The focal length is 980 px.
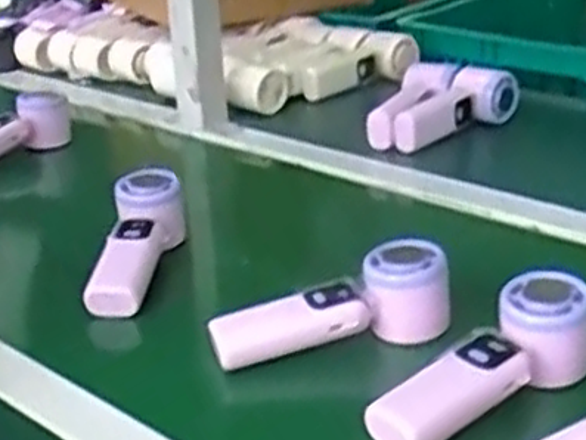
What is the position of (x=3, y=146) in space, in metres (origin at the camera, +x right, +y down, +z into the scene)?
(-0.317, -0.080, 1.069)

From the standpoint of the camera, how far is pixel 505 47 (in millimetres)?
1265

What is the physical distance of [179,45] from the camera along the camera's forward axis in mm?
1090

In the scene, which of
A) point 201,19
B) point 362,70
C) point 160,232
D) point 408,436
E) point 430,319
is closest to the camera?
point 408,436

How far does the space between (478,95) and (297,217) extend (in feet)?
1.28

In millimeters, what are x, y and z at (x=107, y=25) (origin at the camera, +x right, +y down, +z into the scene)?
(-279, -291, 1472)

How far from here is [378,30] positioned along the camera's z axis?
131.6cm

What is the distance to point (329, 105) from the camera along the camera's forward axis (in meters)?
1.23

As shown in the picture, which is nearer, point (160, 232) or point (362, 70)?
point (160, 232)

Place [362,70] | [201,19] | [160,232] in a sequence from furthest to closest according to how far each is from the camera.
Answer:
[362,70], [201,19], [160,232]

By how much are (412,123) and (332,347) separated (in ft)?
1.24

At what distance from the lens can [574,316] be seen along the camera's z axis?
610 millimetres

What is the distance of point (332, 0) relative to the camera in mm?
1417

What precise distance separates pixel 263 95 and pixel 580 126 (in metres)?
0.36

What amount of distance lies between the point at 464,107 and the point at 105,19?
658 mm

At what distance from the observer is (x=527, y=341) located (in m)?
0.61

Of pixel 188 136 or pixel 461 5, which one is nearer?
pixel 188 136

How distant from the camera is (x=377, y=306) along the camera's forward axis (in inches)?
26.63

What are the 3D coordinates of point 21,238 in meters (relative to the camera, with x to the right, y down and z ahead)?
(-0.475, 0.032, 1.705)

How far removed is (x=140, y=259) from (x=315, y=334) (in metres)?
0.19

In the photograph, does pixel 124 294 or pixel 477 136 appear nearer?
pixel 124 294

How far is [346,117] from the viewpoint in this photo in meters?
1.24

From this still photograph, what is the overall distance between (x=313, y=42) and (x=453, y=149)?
0.30 meters
